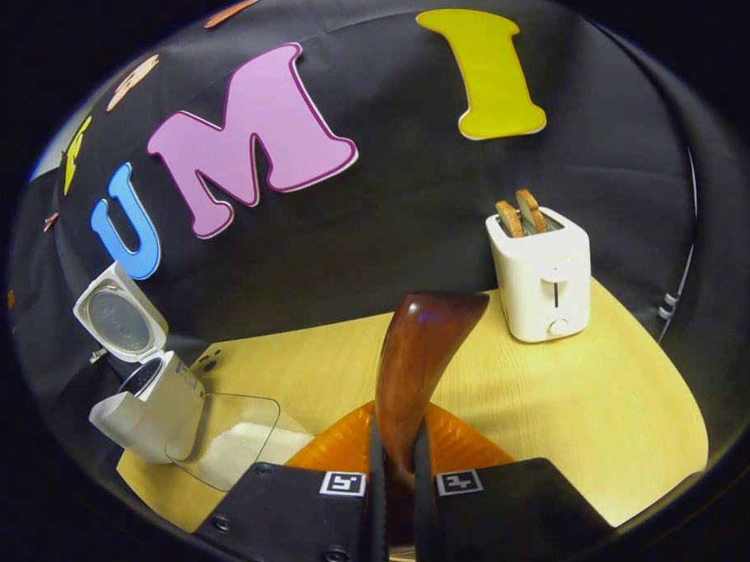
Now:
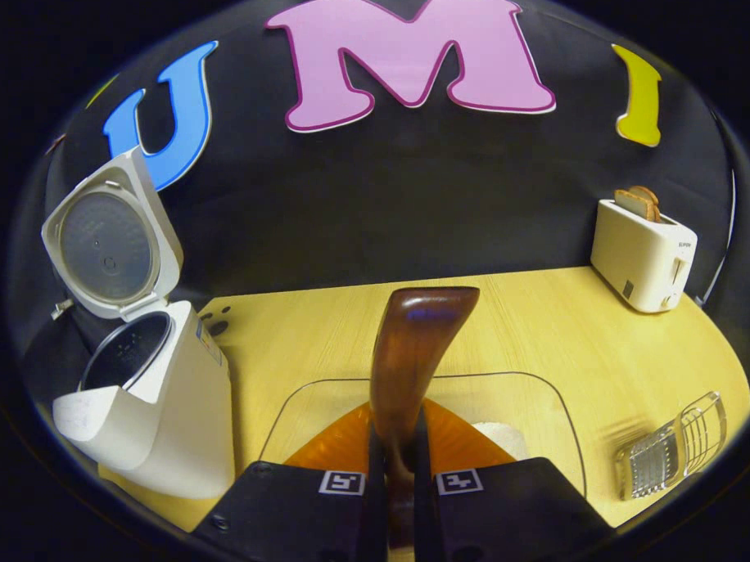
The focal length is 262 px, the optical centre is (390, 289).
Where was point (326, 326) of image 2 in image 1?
[267, 362]
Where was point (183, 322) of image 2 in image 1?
[167, 363]
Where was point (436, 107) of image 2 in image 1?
[271, 197]
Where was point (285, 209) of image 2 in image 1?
[223, 284]
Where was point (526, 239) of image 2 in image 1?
[406, 276]
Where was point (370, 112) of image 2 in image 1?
[233, 217]
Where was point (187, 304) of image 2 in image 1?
[171, 353]
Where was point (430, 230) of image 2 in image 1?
[317, 285]
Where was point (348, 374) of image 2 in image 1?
[267, 395]
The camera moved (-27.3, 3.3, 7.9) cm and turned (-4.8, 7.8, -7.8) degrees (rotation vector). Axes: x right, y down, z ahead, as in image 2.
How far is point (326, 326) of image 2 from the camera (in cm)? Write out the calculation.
Same point in image 1: (267, 362)
Lens distortion: too large to triangulate
Estimated depth ≈ 43.7 cm
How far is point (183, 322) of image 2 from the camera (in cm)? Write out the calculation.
Same point in image 1: (167, 363)
Lens distortion: too large to triangulate
Estimated depth ≈ 22.5 cm
